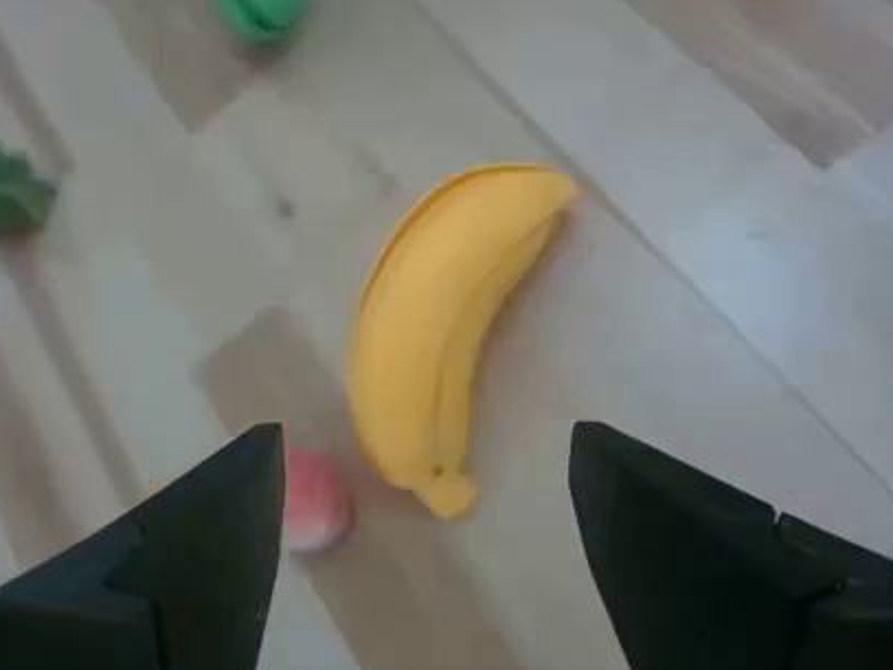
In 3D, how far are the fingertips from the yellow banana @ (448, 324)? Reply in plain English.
About 2.9 inches straight-line.

